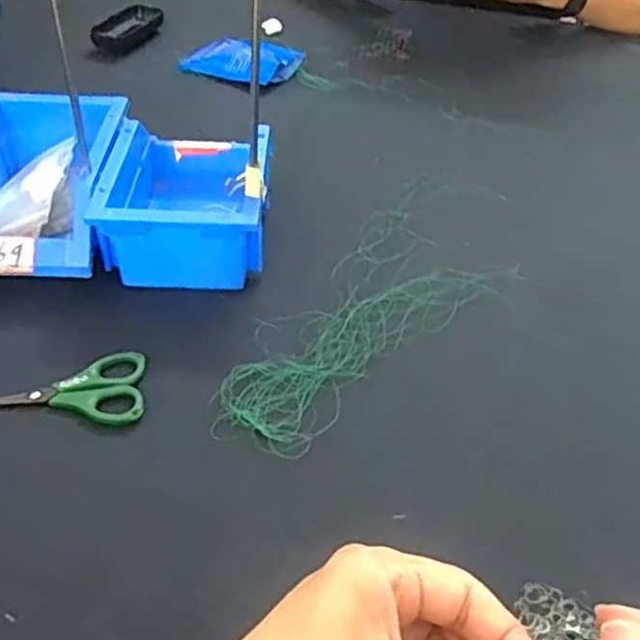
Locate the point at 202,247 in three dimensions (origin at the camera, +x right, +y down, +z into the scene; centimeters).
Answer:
(-8.7, -5.4, 50.8)

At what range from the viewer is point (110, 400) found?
0.467 metres

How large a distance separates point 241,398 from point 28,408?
0.470 feet

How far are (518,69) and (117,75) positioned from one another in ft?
1.627

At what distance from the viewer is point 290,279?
22.11 inches

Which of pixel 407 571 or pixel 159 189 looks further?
pixel 159 189

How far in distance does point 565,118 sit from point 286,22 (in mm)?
405

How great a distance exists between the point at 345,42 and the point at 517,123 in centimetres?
28.4

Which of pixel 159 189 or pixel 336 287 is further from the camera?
pixel 159 189

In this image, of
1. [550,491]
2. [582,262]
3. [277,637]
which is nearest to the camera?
[277,637]

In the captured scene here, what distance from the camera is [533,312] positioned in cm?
56.2

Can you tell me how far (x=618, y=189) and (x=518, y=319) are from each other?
0.230 meters

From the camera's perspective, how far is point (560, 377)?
20.72 inches

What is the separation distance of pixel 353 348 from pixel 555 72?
55.4cm

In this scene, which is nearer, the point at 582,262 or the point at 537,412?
the point at 537,412

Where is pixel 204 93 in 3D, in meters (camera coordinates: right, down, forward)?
(-0.139, -0.273, 0.823)

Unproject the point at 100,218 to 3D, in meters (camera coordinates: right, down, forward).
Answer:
(-0.159, -0.073, 0.497)

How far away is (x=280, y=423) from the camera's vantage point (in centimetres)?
46.1

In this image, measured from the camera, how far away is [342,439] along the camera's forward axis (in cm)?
45.3

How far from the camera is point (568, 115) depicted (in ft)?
2.578

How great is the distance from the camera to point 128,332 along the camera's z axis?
0.512 metres

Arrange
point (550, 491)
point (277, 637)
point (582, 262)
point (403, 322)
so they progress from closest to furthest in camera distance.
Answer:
point (277, 637) < point (550, 491) < point (403, 322) < point (582, 262)

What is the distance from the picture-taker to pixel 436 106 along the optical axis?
0.787m
